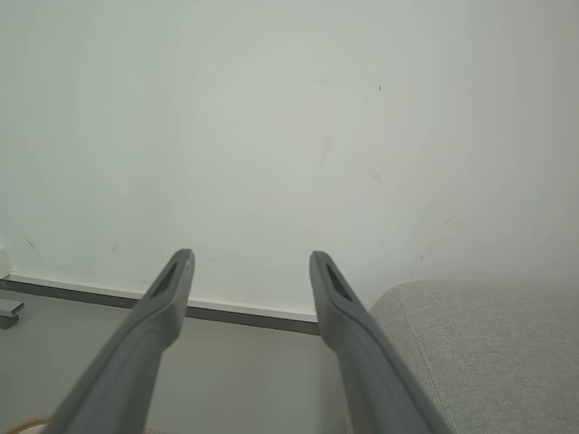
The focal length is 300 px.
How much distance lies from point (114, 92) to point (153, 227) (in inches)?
12.27

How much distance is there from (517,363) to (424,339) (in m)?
0.085

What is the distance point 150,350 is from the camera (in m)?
0.068

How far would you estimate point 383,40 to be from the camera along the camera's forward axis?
54.7 cm

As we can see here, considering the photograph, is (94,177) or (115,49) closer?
(115,49)

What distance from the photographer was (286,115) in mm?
600

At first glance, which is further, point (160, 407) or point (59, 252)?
point (59, 252)

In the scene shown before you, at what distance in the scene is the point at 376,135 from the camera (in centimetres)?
60.2

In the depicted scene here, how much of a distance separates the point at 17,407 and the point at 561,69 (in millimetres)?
1203

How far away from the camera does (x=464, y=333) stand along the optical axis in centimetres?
33.7

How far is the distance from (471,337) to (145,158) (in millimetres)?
671

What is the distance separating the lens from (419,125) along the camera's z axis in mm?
590

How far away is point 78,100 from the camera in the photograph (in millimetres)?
608

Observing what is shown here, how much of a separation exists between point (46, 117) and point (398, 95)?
75.8 centimetres

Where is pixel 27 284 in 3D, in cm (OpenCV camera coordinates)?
(-80.8, 20.3, 78.9)

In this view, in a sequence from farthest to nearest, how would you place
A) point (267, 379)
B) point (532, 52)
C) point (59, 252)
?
1. point (59, 252)
2. point (267, 379)
3. point (532, 52)

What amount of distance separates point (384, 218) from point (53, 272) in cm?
92.8

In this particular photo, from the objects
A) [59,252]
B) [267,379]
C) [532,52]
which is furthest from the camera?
[59,252]

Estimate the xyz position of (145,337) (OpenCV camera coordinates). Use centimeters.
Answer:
(-3.6, 3.0, 6.8)

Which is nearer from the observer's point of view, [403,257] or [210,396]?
[210,396]

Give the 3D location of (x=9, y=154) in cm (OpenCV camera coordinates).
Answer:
(-70.5, -16.4, 66.1)

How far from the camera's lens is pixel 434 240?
26.41 inches

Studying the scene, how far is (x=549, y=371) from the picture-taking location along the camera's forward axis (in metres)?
0.279
